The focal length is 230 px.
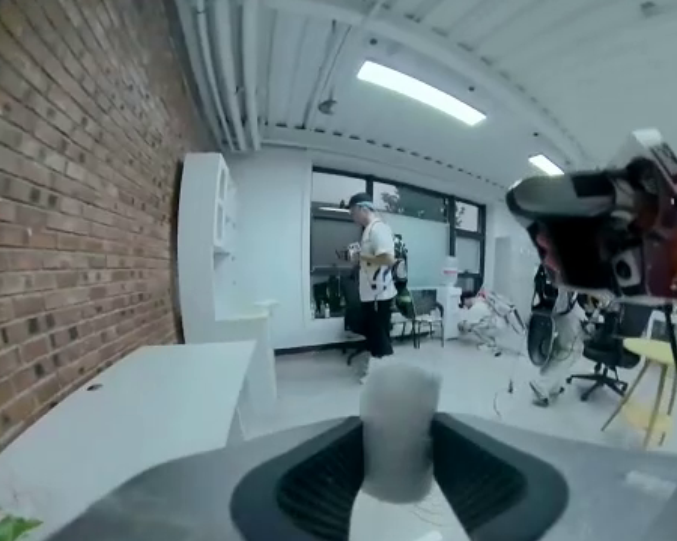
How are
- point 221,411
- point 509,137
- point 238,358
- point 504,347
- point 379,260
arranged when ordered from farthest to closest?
point 504,347 → point 509,137 → point 379,260 → point 238,358 → point 221,411

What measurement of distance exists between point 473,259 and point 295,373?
3542 millimetres

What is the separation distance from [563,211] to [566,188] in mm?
17

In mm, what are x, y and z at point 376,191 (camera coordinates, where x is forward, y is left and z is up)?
(3273, -536, 1177)

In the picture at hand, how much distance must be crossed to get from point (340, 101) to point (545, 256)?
8.621 feet

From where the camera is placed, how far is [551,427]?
0.998 metres

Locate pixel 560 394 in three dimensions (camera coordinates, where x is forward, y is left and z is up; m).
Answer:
(1.322, -2.086, -1.170)

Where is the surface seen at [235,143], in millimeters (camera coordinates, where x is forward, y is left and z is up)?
(2386, 1177, 1412)

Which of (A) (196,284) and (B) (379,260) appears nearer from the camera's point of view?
(A) (196,284)

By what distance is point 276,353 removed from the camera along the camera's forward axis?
2.796 meters

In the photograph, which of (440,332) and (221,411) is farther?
(440,332)

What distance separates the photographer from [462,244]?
3.654 m

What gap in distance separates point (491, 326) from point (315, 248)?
2771mm

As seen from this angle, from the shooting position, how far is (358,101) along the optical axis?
2.091 metres

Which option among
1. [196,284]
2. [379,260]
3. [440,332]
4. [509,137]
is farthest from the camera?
[440,332]

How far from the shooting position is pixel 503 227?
354.1 cm

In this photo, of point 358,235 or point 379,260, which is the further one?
point 358,235

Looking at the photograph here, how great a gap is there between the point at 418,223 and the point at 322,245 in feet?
5.195

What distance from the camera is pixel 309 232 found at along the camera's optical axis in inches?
112.19

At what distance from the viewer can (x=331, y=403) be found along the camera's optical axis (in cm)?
176.5

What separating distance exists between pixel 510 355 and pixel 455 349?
0.785 metres

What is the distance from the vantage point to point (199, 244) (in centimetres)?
145.7

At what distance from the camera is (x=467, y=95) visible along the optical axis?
168.8cm
